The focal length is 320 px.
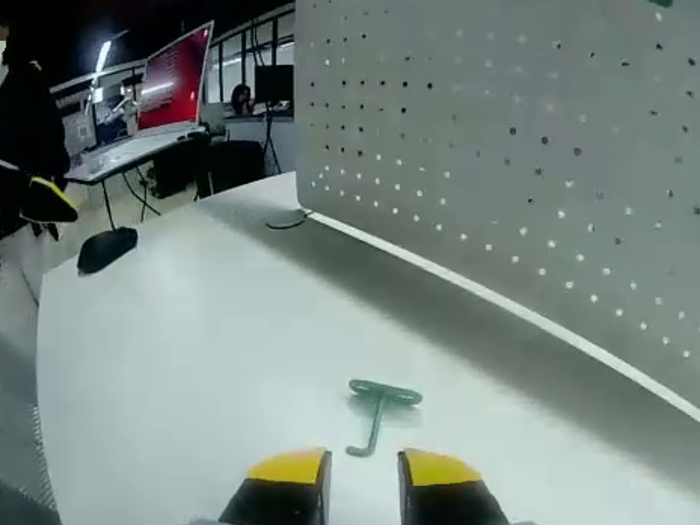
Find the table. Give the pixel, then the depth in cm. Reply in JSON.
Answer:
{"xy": [160, 337], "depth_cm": 22.8}

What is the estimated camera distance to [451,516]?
5.8 centimetres

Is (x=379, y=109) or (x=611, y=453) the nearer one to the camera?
(x=611, y=453)

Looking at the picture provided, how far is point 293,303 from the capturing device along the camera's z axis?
0.880ft

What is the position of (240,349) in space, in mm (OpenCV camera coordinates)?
(-82, 63, 221)

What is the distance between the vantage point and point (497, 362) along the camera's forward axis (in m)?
0.209

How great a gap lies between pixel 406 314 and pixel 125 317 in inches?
10.32

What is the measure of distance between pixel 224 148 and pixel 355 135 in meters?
2.439

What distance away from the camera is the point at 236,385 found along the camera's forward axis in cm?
19.2

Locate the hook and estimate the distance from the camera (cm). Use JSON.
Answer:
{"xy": [380, 392], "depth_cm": 17.7}

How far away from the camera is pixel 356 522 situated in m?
0.117

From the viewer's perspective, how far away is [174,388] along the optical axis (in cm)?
18.5

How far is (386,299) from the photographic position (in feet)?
0.904

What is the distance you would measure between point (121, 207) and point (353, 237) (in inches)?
149.79

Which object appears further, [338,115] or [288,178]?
[288,178]

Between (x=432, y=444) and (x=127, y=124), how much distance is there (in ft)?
16.803

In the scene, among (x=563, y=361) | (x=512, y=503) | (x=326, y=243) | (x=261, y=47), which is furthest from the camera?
(x=261, y=47)

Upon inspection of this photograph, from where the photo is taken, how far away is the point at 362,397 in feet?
0.612

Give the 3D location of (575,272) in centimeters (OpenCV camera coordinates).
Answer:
(17.6, 0.2, 20.5)

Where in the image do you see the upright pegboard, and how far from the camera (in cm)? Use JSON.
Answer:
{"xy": [537, 157], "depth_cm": 20.0}
